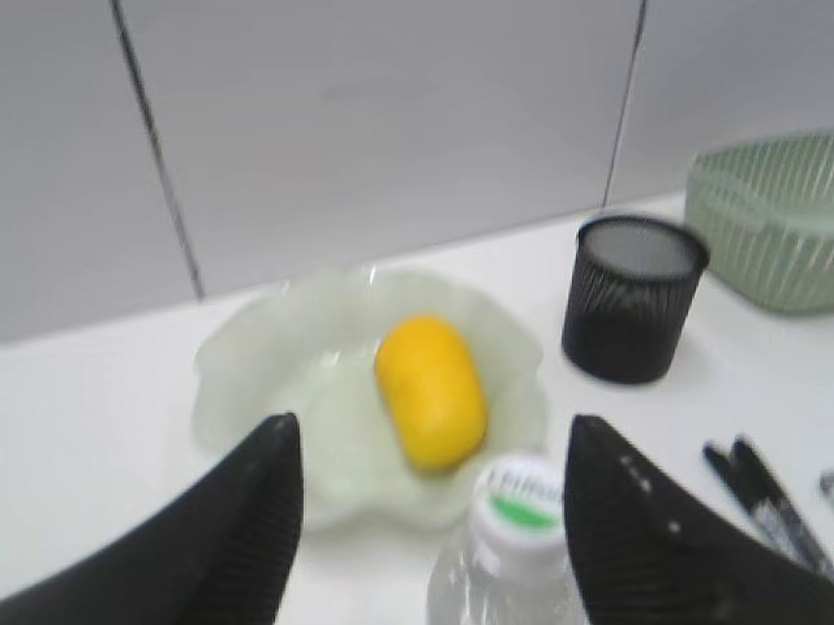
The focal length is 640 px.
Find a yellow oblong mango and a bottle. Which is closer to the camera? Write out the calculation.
Yellow oblong mango: at (426, 374), depth ≈ 37.8 cm
Bottle: at (502, 573), depth ≈ 18.5 cm
Depths: 18.5 < 37.8
Closer: bottle
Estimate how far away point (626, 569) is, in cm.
8.8
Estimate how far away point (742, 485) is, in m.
0.369
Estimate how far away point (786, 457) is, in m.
0.393
